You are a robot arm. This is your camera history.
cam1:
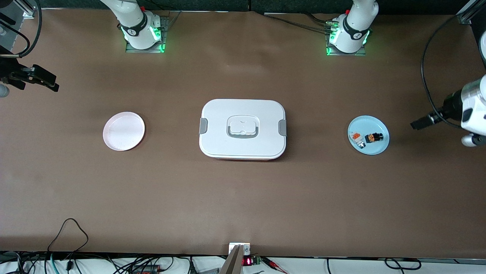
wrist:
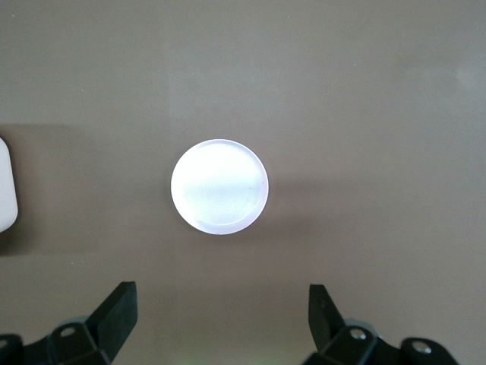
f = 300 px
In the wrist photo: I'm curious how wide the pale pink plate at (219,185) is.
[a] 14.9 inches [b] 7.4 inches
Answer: b
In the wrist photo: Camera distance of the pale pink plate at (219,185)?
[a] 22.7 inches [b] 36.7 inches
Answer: a
